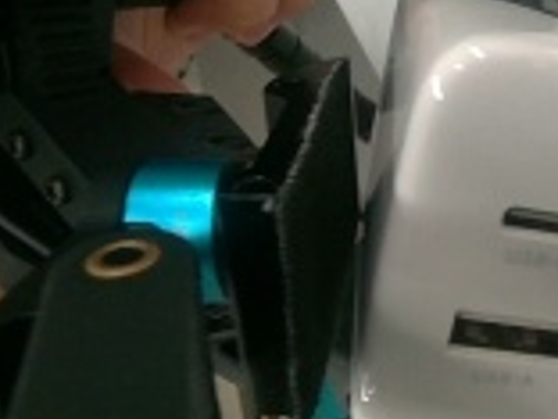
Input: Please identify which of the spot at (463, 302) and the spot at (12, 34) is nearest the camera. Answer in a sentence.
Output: Of the spot at (463, 302) and the spot at (12, 34), the one in front from the camera's view is the spot at (463, 302).
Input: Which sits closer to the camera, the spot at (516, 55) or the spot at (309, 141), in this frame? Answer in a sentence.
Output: Of the spot at (516, 55) and the spot at (309, 141), the lower depth value goes to the spot at (516, 55).
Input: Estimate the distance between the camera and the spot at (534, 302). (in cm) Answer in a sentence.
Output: In camera coordinates, the spot at (534, 302) has a depth of 7.3 cm.
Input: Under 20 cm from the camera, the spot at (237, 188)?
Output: Yes
